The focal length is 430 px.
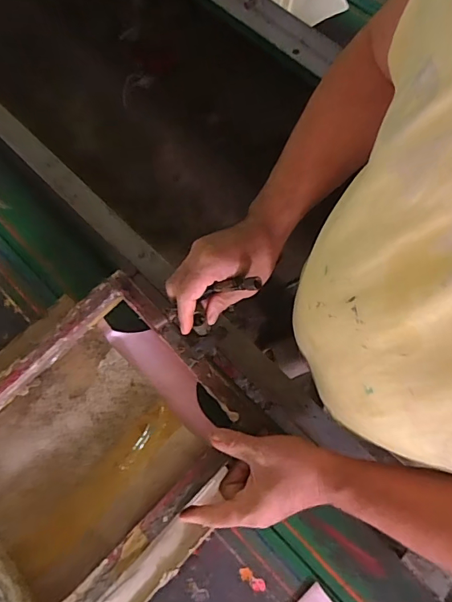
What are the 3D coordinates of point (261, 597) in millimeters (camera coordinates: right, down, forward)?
(46, 323, 500)

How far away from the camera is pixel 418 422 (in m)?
0.33

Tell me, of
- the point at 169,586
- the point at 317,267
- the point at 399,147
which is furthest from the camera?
the point at 169,586

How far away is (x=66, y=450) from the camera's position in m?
0.56

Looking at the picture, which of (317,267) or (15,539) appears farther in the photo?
(15,539)

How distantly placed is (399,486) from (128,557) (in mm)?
290

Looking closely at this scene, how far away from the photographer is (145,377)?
1.864ft

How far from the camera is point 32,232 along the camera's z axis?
654mm

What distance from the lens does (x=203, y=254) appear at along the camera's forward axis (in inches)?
18.20

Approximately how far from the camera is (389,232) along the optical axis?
0.961 feet

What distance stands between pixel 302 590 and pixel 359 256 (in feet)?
1.28

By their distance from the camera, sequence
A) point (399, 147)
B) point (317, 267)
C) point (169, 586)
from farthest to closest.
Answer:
1. point (169, 586)
2. point (317, 267)
3. point (399, 147)

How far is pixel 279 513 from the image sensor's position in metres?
0.45

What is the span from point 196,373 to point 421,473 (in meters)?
0.26

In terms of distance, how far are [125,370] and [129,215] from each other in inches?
57.54

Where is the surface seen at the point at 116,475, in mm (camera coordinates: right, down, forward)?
(-122, 202, 544)

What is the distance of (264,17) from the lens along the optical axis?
2.190ft

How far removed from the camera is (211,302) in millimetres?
501

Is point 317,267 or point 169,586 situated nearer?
point 317,267

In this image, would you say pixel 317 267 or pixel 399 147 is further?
pixel 317 267

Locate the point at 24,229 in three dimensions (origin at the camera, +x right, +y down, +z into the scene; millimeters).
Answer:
(-286, -112, 658)

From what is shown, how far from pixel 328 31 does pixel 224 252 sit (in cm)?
46.8

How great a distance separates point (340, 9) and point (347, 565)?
0.80 metres
